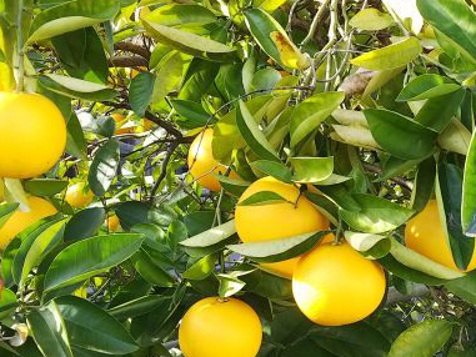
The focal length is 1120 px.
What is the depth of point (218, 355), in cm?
113.1
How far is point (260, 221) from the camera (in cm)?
105.5
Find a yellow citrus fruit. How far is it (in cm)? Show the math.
Pixel: (277, 217)
Endpoints: (242, 194), (306, 234)
Apparent size = sqrt((306 - 242)^2 + (234 - 194)^2) = 75 px
Physical size: about 7.2 cm
Depth = focal length * physical size / apparent size = 1120 * 7.2 / 75 = 107.5 cm
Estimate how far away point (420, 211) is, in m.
1.085
